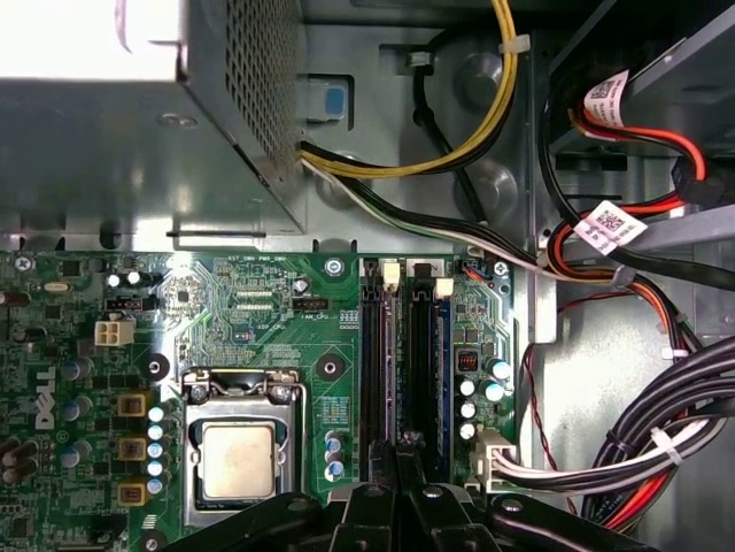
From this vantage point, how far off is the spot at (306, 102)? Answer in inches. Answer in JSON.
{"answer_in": 7.9}
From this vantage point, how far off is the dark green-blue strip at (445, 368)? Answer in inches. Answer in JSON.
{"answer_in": 7.2}
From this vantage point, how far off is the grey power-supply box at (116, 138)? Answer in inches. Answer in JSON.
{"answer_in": 3.1}
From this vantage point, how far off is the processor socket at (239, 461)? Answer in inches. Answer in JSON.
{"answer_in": 7.4}
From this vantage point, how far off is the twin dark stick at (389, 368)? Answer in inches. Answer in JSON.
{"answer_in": 7.6}
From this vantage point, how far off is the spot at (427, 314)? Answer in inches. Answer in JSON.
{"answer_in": 7.3}
